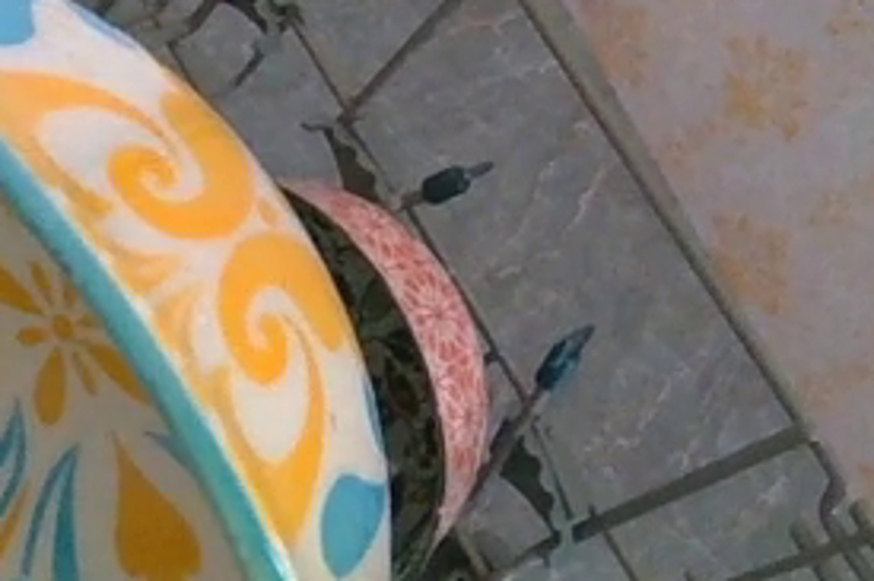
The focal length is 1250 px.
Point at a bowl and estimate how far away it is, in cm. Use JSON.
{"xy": [411, 315], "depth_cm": 27.9}
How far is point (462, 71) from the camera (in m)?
0.560
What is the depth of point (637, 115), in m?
0.676
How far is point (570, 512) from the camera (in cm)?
36.1
